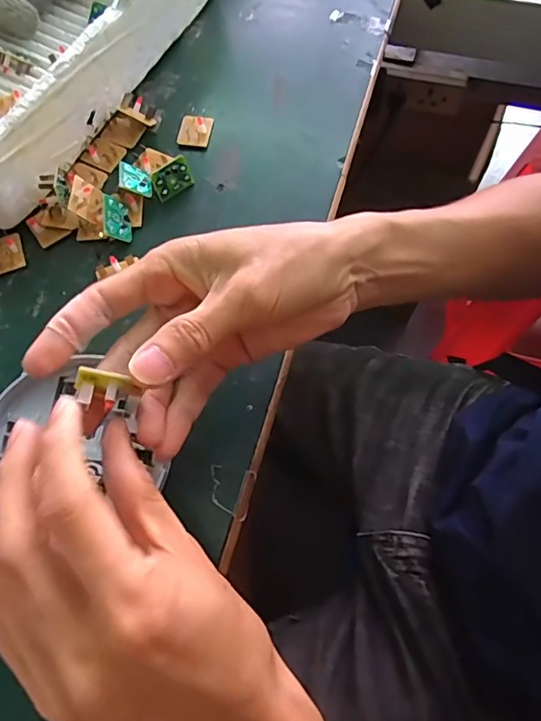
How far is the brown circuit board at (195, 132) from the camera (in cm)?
40.9
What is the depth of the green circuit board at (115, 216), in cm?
36.1
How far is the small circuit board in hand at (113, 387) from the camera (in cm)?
21.2
